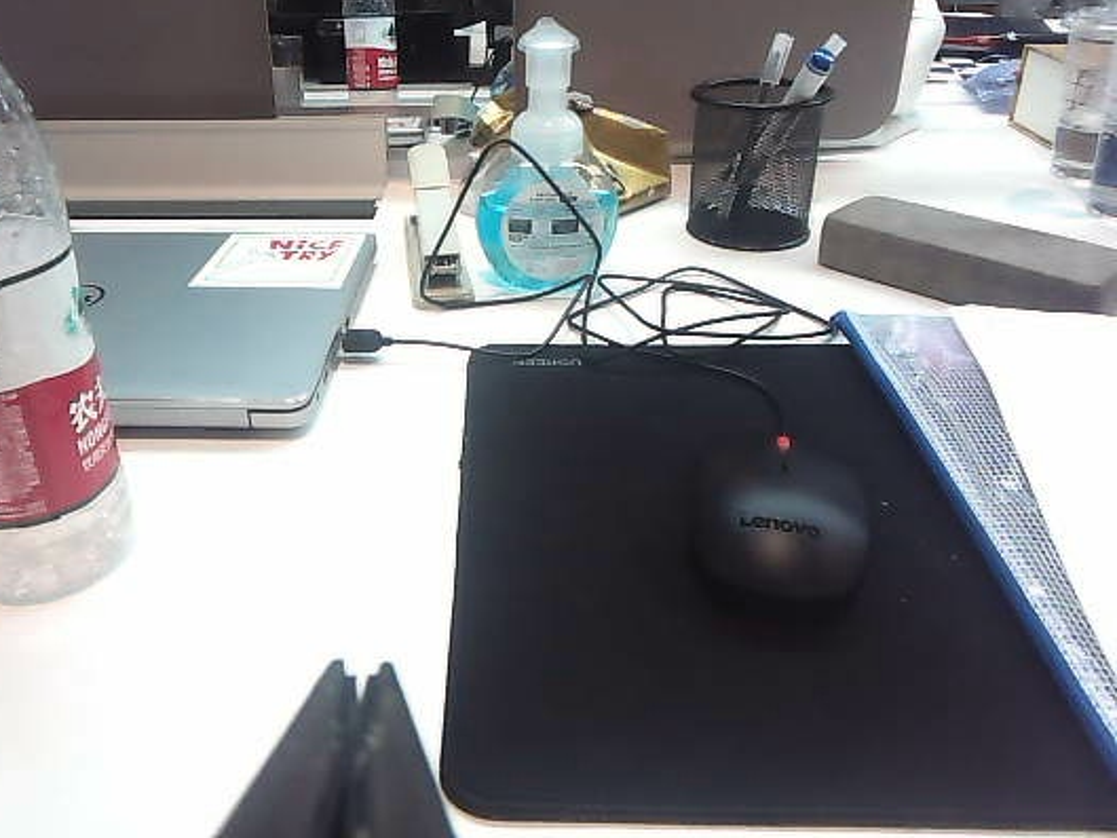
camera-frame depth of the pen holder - 63.5 cm
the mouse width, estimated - 6.0 cm
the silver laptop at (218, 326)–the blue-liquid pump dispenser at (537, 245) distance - 19.4 cm
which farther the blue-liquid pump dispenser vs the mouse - The blue-liquid pump dispenser
